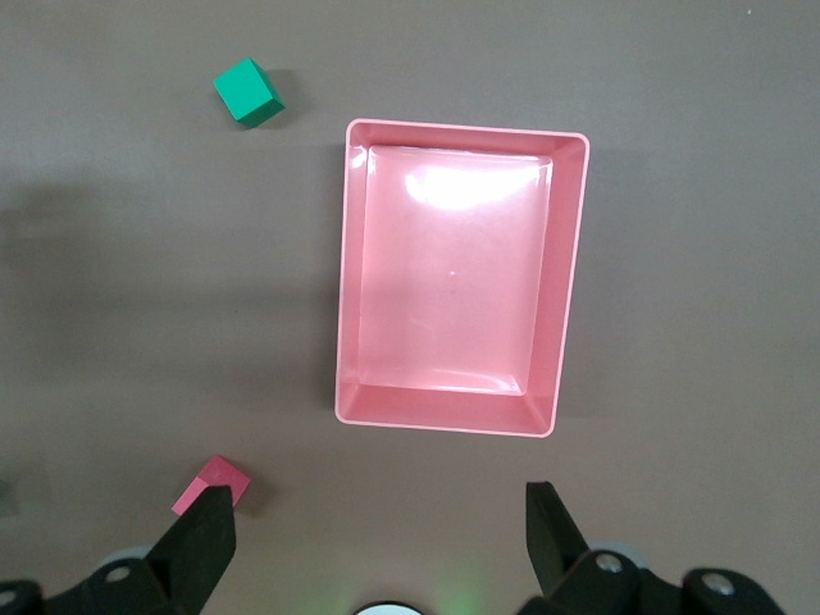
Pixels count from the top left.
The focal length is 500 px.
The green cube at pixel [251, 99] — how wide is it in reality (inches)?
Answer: approximately 2.1 in
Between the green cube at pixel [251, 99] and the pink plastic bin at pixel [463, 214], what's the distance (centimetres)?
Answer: approximately 26.9 cm
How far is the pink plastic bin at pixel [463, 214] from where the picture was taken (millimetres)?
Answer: approximately 598 mm
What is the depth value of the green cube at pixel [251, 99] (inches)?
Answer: approximately 21.1 in
